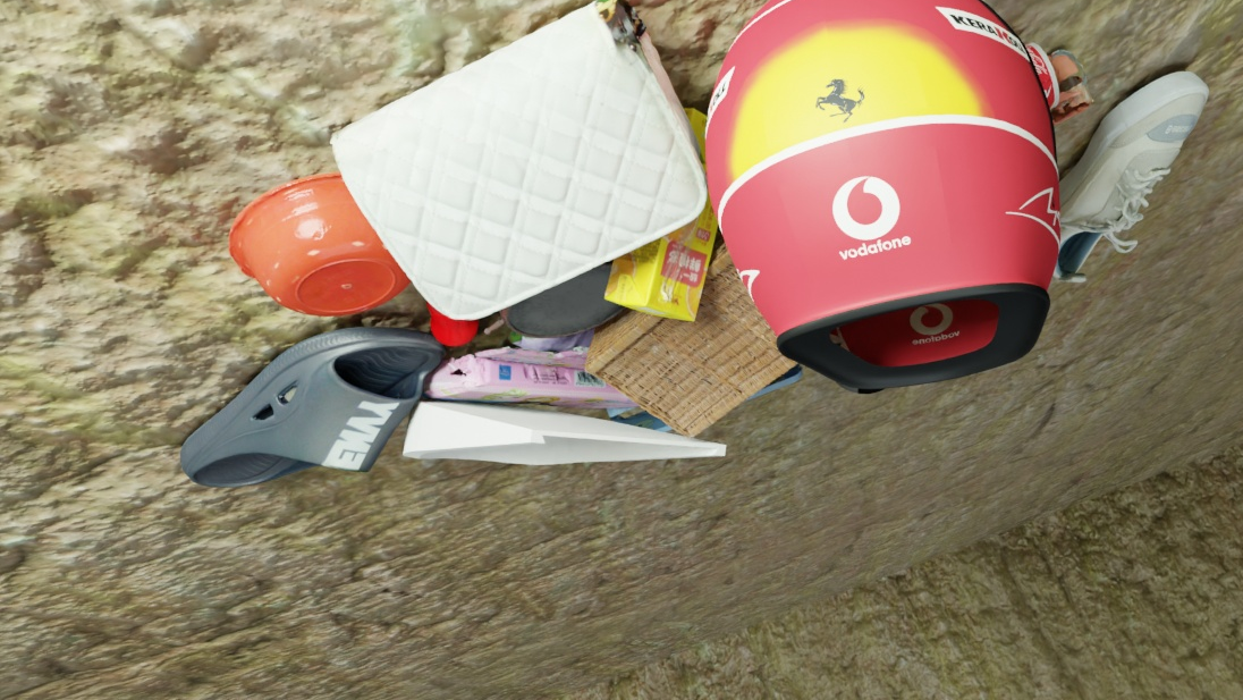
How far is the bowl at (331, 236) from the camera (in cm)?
68.5
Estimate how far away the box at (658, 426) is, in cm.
108.9
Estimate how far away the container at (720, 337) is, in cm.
80.7
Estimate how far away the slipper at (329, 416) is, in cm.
84.0
